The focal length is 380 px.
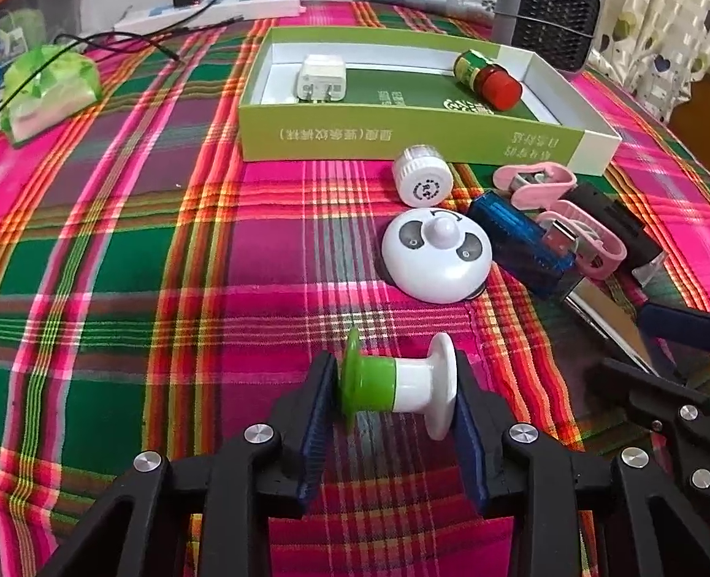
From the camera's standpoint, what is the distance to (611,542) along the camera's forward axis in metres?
0.05

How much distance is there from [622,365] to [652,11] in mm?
772

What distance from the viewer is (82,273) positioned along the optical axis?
14.6cm

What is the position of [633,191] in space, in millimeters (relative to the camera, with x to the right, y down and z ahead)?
(201, -68, 213)

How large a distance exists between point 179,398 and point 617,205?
0.747 ft

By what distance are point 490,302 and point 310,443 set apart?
103 mm

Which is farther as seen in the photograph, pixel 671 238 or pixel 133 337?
pixel 671 238

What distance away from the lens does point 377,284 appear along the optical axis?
15.4 cm

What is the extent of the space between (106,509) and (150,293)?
107 mm

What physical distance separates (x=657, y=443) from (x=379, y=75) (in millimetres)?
307

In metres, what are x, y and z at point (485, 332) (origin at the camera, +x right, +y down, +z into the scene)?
(0.052, 0.018, 0.143)

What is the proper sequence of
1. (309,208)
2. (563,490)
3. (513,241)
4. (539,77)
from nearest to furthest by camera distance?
(563,490)
(513,241)
(309,208)
(539,77)

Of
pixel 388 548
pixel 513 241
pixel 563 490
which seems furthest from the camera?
pixel 513 241

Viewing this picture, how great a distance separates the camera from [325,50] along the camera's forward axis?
0.877ft

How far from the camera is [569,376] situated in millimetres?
133

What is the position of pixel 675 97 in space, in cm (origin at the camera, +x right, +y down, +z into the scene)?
(85.8, -50.5, 64.1)

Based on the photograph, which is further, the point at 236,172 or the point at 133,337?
the point at 236,172

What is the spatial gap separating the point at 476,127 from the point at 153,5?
64.6 centimetres

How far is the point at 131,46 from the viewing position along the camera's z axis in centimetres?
32.6

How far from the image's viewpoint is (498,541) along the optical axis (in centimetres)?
9.7

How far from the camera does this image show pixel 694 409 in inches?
3.12

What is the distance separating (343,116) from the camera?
6.90 inches
